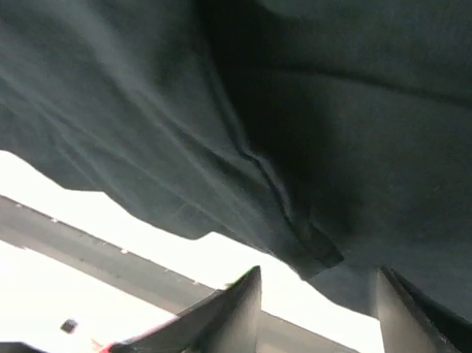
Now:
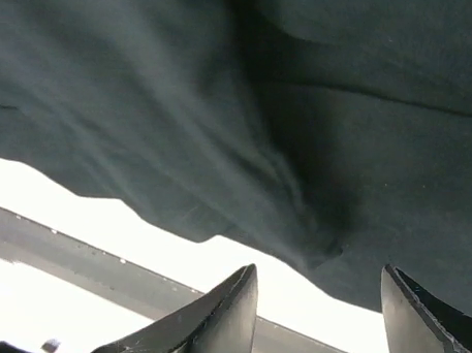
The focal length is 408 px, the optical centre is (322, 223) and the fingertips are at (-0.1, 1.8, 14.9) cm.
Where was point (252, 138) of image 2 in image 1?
[229, 138]
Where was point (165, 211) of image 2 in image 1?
[155, 207]
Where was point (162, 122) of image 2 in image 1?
[132, 116]
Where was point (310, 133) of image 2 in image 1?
[303, 128]
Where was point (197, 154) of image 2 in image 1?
[174, 152]
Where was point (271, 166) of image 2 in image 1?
[254, 169]
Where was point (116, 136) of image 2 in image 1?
[87, 131]
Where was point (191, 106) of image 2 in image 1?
[154, 101]
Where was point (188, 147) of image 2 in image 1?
[163, 144]
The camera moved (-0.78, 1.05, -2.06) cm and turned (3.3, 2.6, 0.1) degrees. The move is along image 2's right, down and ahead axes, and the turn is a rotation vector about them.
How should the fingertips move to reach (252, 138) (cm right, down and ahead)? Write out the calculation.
Match in image 1: (229, 138)
Lens distortion: small
With the camera's turn undone = (229, 138) rotated by (-3.3, -2.6, -0.1) degrees = (210, 162)
Disparity in x = 210 - 252 = -42 px
Pixels from centre = 210 - 322 = -112 px
Depth = (focal length * move right - pixels from centre * move ahead) / disparity = (408 * (-0.78) - (-112) * (-2.06)) / (-42) = (-318.24 - 230.72) / (-42) = -548.96 / (-42) = 13.1 cm
Right of the camera = (x - centre x) * depth / focal length = (252 - 322) * 13.1 / 408 = -2.2 cm
Down from the camera = (y - centre y) * depth / focal length = (138 - 223) * 13.1 / 408 = -2.7 cm
Offset = (right, down, depth) - fingertips = (-2.2, -2.7, 13.1) - (-0.1, 1.8, 14.9) = (-2.1, -4.5, -1.8) cm
Would closing now pinch that exact spot? no
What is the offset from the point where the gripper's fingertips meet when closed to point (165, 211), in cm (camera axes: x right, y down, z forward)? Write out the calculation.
Match in image 1: (155, 207)
Lens distortion: small
With the camera's turn undone = (155, 207) rotated by (-3.3, -2.6, -0.1) degrees = (133, 231)
Disparity in x = 133 - 165 = -32 px
Pixels from centre = 133 - 322 = -189 px
Depth = (focal length * move right - pixels from centre * move ahead) / disparity = (408 * (-0.78) - (-189) * (-2.06)) / (-32) = (-318.24 - 389.34) / (-32) = -707.58 / (-32) = 22.1 cm
Right of the camera = (x - centre x) * depth / focal length = (165 - 322) * 22.1 / 408 = -8.5 cm
Down from the camera = (y - centre y) * depth / focal length = (211 - 223) * 22.1 / 408 = -0.7 cm
Offset = (right, down, depth) - fingertips = (-8.5, -0.7, 22.1) - (-0.1, 1.8, 14.9) = (-8.4, -2.5, 7.2) cm
Would closing now pinch that exact spot? no
